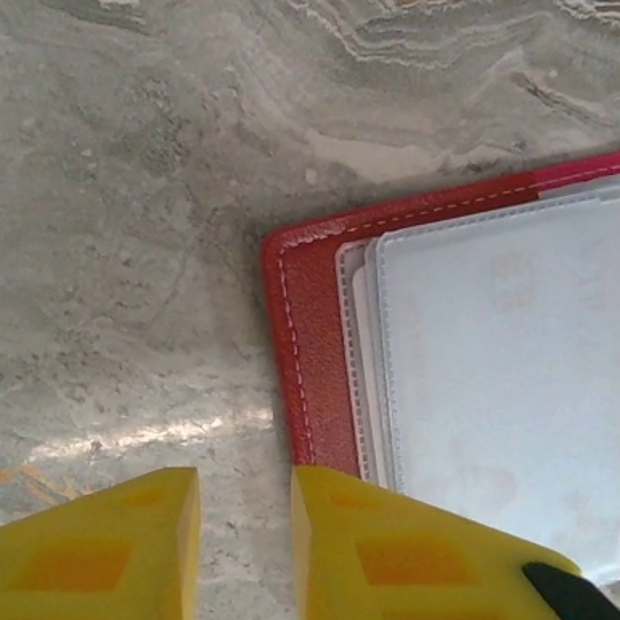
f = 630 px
How far is the wallet laterally from where the fingertips are in cm? Estimate: 5.3 cm right.
how far forward must the claw go to be level with the wallet
Measure in cm. 3.8 cm forward.
